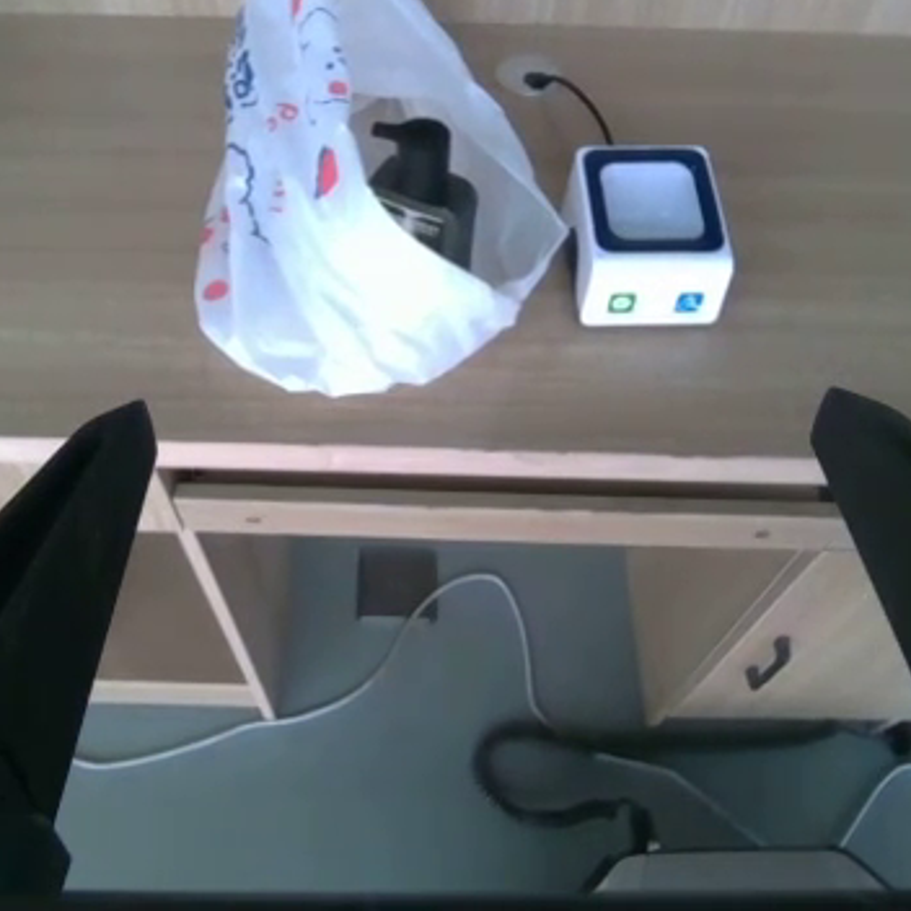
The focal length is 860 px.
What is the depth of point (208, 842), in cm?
103.4
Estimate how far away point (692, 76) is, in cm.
72.9
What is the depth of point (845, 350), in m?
0.567
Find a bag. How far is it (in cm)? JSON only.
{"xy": [345, 314], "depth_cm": 48.2}
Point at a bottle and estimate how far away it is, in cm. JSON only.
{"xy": [428, 195], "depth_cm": 48.9}
